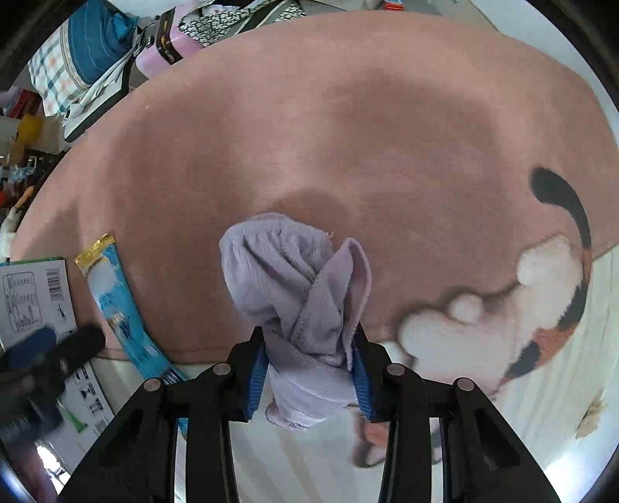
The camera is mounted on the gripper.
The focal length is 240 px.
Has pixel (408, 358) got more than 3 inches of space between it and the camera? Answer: Yes
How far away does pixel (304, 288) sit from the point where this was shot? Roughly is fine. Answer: 4 inches
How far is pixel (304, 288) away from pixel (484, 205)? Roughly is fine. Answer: 4 inches
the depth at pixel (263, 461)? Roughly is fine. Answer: 6 inches
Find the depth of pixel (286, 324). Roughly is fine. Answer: 4 inches
